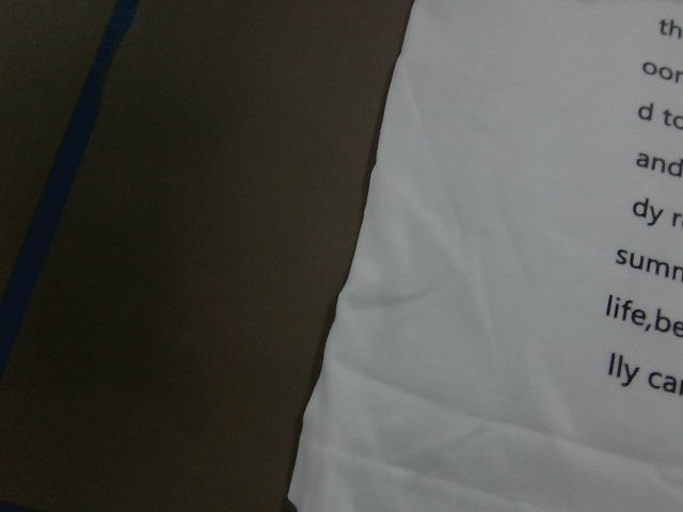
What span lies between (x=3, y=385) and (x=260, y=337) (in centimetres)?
9.6

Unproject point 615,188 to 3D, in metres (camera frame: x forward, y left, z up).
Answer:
(0.208, -0.115, 0.030)

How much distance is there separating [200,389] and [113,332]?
0.130ft

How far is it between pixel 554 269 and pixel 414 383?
7.3 centimetres

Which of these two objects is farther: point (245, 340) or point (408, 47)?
point (408, 47)

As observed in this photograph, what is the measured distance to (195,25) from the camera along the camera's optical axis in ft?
0.703

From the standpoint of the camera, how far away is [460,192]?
8.04 inches

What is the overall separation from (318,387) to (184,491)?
0.060 metres

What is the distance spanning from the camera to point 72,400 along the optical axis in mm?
182

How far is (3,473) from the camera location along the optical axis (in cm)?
17.7

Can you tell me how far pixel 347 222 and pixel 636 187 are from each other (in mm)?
123

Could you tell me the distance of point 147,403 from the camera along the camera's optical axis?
18.3cm

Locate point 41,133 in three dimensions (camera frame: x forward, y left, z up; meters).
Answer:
(0.202, 0.123, 0.051)

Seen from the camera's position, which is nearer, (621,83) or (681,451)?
(681,451)

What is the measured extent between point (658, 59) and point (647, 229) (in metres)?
0.081

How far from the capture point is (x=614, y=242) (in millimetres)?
203

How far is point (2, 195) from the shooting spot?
0.643ft

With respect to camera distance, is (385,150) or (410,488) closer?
(410,488)

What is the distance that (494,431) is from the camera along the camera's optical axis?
18.5cm

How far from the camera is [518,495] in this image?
181 millimetres

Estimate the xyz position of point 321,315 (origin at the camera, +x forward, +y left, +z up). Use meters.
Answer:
(0.193, 0.008, -0.022)
